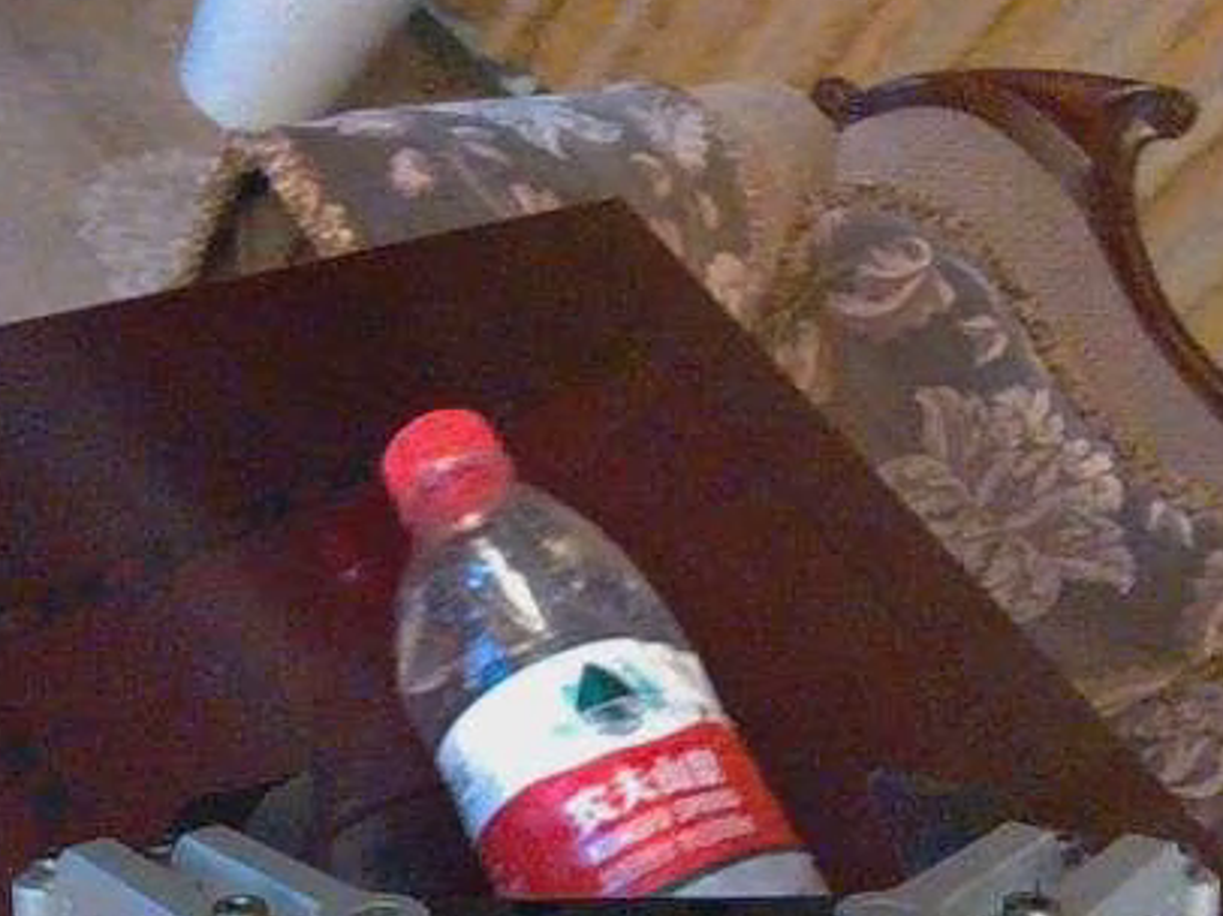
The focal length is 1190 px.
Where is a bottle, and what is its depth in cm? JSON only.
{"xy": [600, 775], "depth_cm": 23.9}
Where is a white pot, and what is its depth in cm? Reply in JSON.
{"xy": [293, 22], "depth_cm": 174.6}
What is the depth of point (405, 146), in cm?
90.9
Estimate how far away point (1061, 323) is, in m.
1.41
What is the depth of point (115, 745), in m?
0.25
